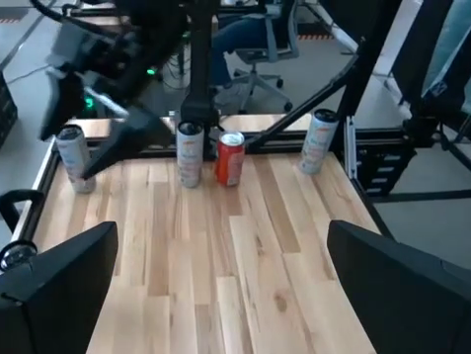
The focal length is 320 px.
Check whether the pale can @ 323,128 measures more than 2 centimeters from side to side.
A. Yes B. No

A

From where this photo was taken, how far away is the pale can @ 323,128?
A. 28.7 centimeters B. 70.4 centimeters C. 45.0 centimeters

B

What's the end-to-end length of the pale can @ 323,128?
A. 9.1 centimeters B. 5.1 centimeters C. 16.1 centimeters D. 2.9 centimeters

C

